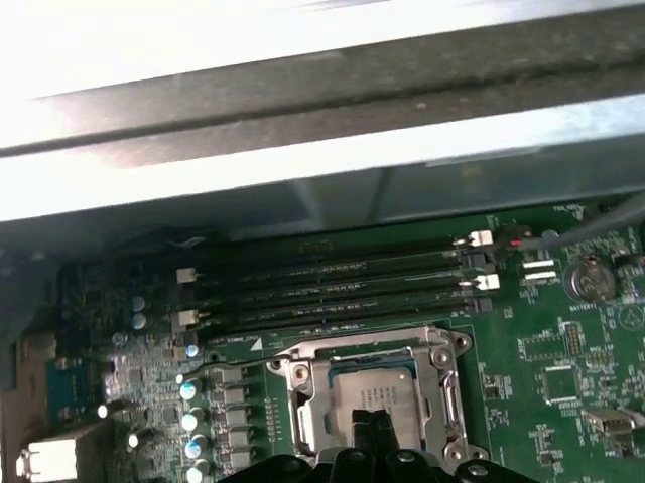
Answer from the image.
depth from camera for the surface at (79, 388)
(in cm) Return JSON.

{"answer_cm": 20.5}

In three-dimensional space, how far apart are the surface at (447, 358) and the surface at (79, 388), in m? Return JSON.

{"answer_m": 0.189}

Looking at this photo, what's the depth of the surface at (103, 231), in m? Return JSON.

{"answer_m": 0.159}

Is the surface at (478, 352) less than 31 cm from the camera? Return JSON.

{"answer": true}

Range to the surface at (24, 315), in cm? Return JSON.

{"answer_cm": 16.0}

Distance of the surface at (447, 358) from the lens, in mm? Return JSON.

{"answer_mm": 192}

